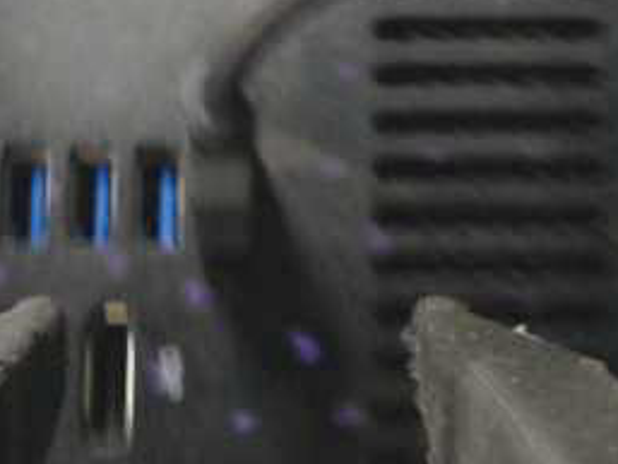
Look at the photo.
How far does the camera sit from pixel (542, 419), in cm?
11.4 centimeters
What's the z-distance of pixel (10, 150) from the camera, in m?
0.214 meters
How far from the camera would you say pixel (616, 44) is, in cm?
22.2 centimeters
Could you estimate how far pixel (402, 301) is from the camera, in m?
0.208 meters
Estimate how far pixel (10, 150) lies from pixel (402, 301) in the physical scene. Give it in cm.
5.8 centimeters
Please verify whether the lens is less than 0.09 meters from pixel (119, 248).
no
